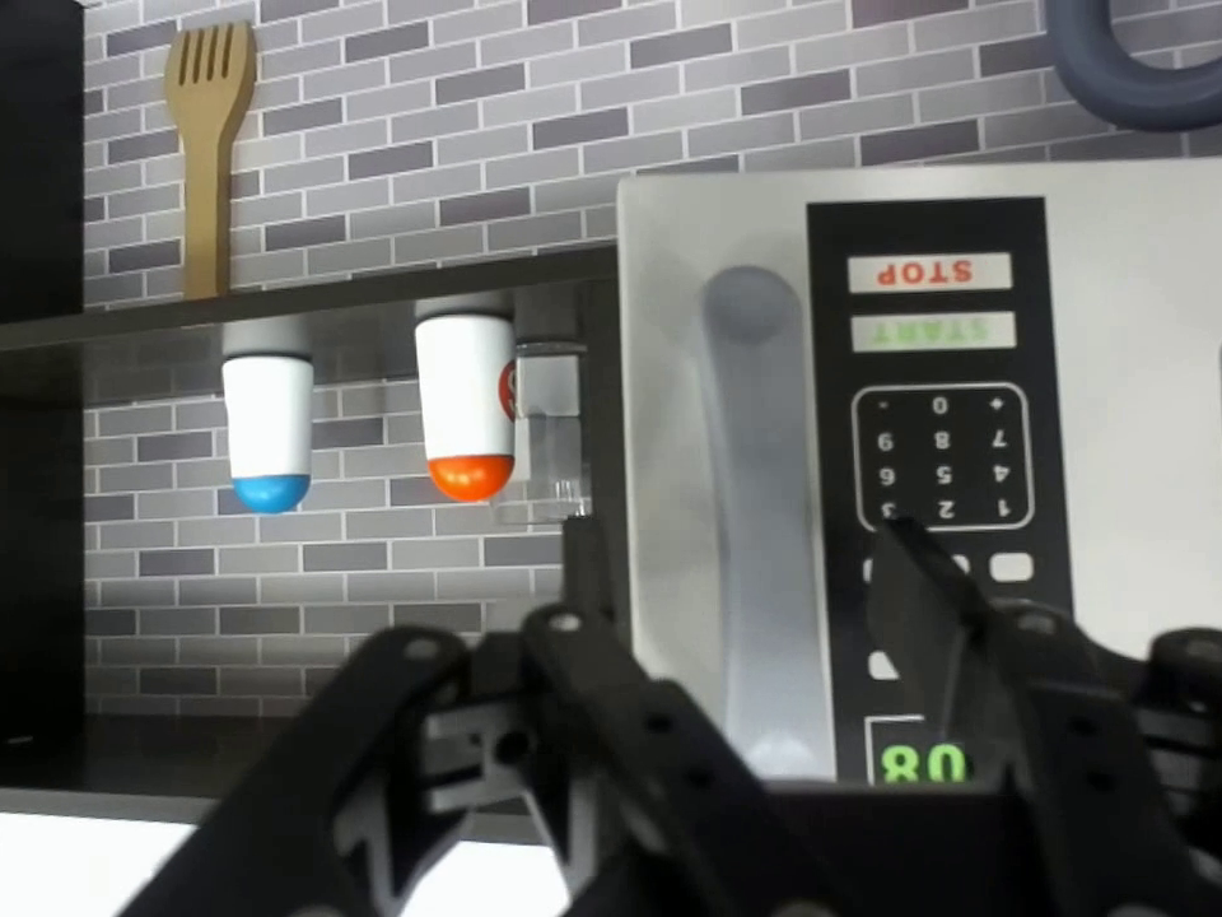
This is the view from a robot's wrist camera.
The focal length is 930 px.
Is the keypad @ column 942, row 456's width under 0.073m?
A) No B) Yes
B) Yes
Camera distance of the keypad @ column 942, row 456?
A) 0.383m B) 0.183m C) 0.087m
B) 0.183m
